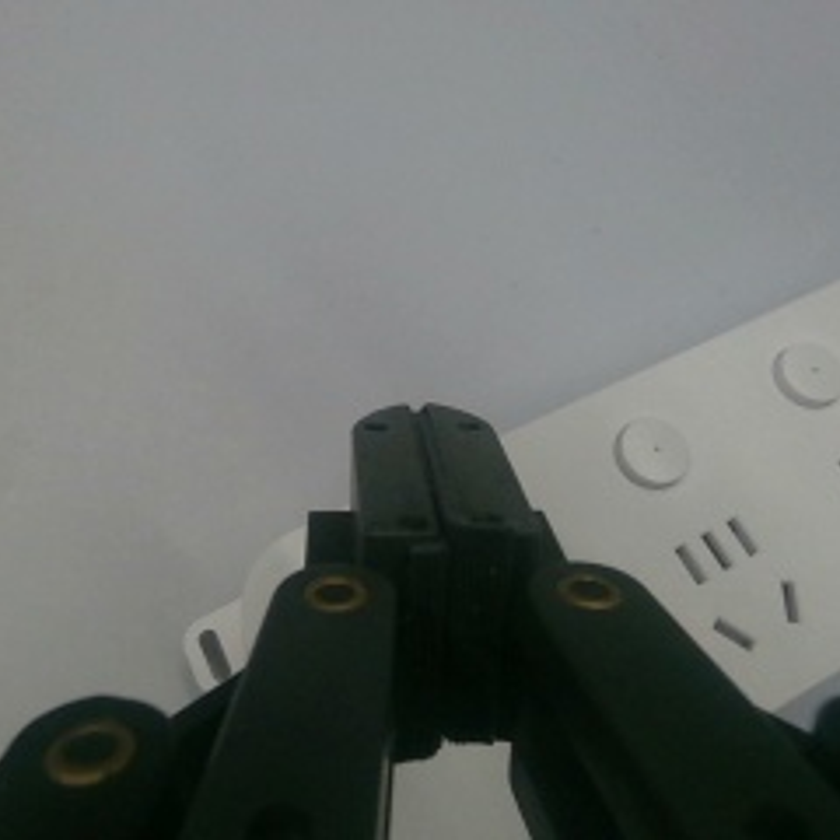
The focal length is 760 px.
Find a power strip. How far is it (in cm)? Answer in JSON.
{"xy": [824, 470], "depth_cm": 15.1}
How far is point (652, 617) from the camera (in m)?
0.065
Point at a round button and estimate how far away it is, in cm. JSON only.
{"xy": [652, 453], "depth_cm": 14.9}
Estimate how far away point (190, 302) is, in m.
0.196
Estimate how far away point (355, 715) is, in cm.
5.4
